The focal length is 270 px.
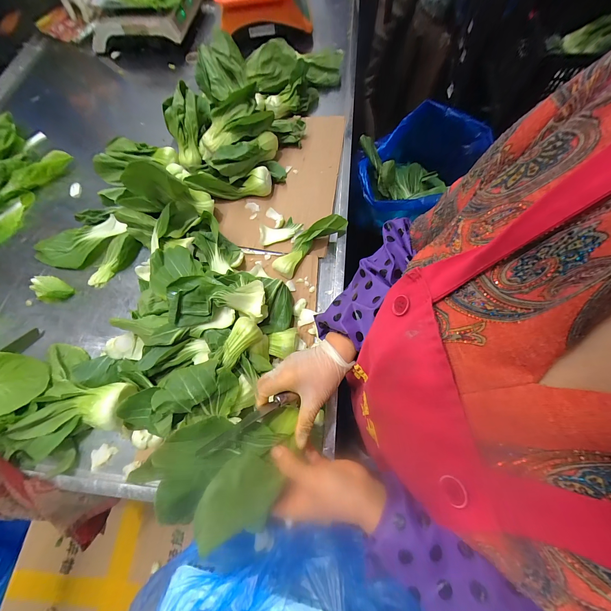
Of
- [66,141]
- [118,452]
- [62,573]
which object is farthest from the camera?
[66,141]

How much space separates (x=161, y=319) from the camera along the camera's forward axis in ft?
1.542

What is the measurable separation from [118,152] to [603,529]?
2.840 ft

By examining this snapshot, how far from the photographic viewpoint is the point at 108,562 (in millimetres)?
602

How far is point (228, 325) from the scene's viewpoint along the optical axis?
43.7cm

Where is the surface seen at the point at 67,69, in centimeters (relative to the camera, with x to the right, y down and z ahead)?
(-75.5, -74.8, 84.8)

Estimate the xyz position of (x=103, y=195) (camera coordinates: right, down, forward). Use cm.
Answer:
(-40.8, -22.3, 54.1)

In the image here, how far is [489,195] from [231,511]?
357 mm

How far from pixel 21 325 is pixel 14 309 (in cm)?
4.0

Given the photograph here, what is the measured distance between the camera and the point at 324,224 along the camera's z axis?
0.527 meters

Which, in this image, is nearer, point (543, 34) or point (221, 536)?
point (221, 536)

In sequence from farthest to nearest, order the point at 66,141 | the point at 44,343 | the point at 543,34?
the point at 66,141 → the point at 543,34 → the point at 44,343

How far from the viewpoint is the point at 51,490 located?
40.5cm

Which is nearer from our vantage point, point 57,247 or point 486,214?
point 486,214

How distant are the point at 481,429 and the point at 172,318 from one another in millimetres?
399

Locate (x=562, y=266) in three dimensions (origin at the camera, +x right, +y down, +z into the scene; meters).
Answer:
(0.154, -0.023, 0.160)

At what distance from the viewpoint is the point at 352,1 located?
0.871 metres

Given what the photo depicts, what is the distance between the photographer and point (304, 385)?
33.1 cm

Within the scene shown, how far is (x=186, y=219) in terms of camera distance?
1.785 ft

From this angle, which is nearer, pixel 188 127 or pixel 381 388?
pixel 381 388

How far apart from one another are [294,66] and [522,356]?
86.2 cm

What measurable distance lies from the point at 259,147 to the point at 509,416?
2.097 ft

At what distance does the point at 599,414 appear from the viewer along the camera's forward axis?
0.129 m
